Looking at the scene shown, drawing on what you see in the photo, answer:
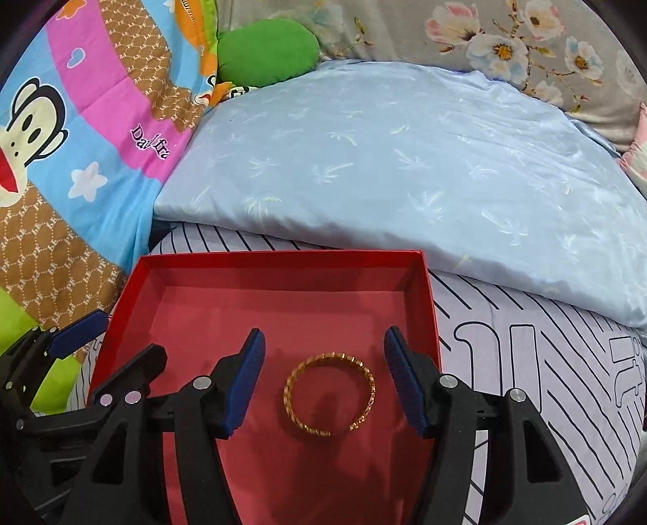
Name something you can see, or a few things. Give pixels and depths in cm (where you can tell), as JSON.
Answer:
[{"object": "shallow red box", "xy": [279, 255], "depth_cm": 17.1}, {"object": "gold bangle", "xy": [289, 389]}]

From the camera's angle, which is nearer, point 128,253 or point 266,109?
point 128,253

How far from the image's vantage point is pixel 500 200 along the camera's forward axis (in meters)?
0.198

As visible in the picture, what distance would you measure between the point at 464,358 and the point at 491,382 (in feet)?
0.097

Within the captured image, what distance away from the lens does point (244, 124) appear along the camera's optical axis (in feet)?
1.199

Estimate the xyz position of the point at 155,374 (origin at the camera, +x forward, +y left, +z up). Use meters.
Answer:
(0.103, 0.090, -0.055)

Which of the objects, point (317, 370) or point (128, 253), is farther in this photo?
point (128, 253)

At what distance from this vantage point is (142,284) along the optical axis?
187 mm

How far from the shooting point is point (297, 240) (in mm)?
216

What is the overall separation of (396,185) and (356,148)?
86 millimetres

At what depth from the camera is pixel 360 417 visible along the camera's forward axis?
13.9cm

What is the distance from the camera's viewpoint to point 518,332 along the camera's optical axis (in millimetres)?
153

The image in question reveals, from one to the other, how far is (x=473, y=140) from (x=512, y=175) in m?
0.089

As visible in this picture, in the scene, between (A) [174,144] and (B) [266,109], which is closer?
(A) [174,144]

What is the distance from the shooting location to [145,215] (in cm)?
26.1

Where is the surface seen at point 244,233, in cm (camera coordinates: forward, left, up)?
(24.6, 8.3, 4.0)

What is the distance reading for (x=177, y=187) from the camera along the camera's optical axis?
270mm

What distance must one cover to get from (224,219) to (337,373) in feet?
0.576
